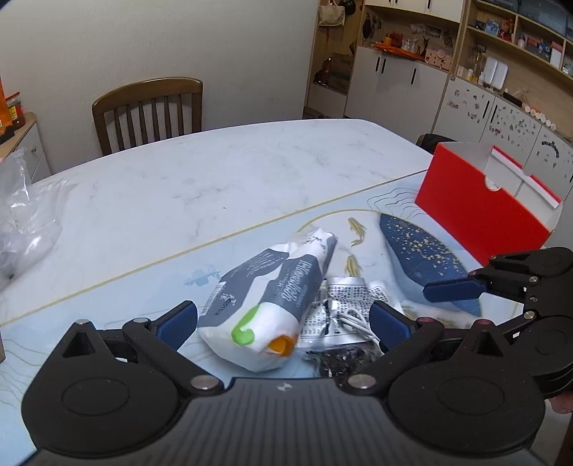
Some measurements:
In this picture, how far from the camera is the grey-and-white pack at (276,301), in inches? Roughly 6.2 inches.
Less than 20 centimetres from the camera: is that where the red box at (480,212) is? No.
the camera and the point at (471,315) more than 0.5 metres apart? No.
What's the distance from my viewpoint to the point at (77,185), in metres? Roughly 0.339 metres.
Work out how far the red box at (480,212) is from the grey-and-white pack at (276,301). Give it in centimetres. Roughly 31.2 centimetres.
